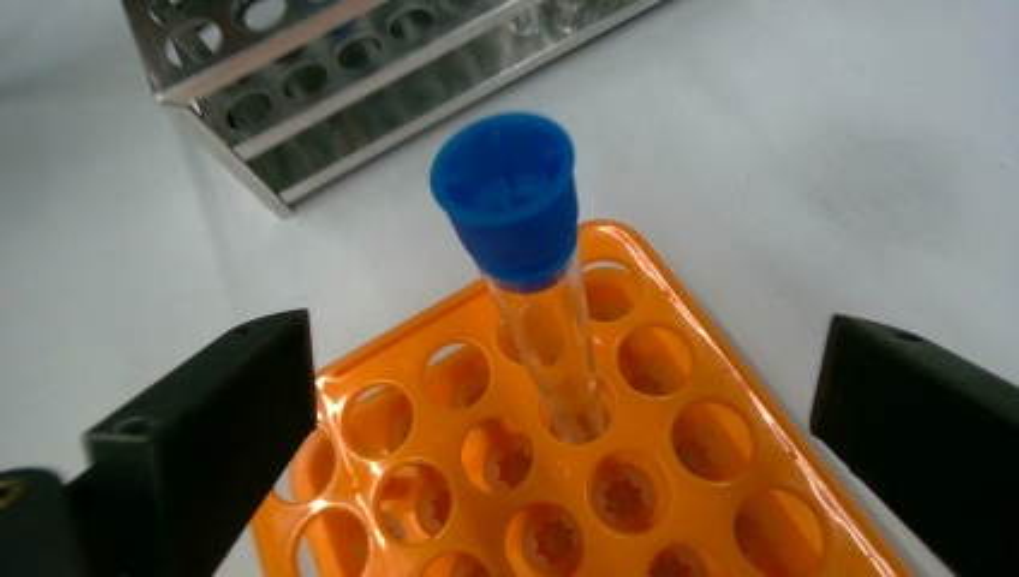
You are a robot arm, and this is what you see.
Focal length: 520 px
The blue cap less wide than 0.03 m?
Yes
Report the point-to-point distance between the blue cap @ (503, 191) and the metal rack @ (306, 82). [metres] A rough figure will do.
0.17 m
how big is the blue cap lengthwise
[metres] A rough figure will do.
0.02 m
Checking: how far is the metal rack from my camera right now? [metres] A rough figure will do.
0.20 m
